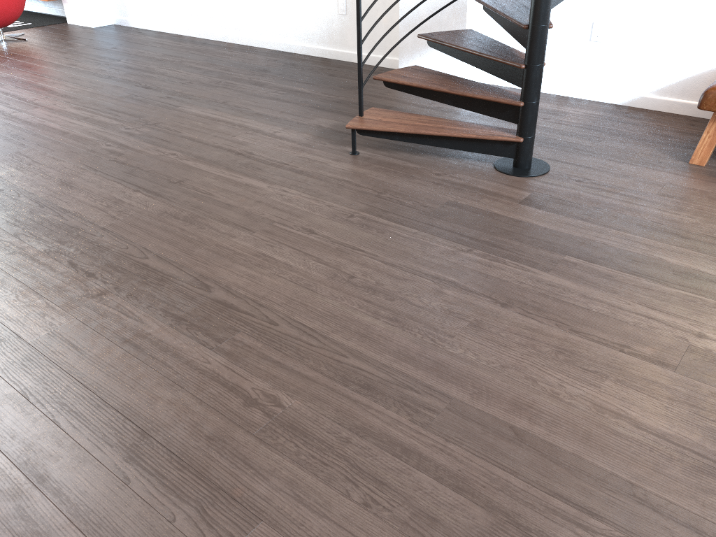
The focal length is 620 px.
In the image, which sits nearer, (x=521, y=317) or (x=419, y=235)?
(x=521, y=317)

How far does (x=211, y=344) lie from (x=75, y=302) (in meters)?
0.64

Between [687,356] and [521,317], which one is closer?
[687,356]

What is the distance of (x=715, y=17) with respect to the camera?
150 inches

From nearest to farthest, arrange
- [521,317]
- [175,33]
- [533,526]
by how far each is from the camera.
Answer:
[533,526], [521,317], [175,33]

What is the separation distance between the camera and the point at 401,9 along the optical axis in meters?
4.82

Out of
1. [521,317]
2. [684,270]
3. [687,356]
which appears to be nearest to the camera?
[687,356]

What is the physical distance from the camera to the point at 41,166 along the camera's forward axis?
3.61 meters

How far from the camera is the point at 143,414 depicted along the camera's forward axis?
1836mm

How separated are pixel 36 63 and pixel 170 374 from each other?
5.22 meters

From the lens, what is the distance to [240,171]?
11.4ft

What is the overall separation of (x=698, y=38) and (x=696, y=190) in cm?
141

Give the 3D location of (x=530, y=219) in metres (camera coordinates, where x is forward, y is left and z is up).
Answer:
(2.87, -0.80, 0.22)

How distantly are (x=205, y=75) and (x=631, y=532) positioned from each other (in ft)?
16.3

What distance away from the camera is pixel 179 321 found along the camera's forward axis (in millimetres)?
2237

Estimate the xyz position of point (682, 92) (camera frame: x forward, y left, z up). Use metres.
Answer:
(4.10, -2.14, 1.16)

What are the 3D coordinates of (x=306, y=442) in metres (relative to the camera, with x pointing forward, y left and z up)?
(1.73, 0.14, -0.49)

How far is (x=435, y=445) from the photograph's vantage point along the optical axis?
67.3 inches

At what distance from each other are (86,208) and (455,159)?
1990 millimetres

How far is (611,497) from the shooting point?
155 cm

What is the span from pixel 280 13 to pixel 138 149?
113 inches

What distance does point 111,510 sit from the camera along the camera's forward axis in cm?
155

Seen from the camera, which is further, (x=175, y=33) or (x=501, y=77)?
(x=175, y=33)
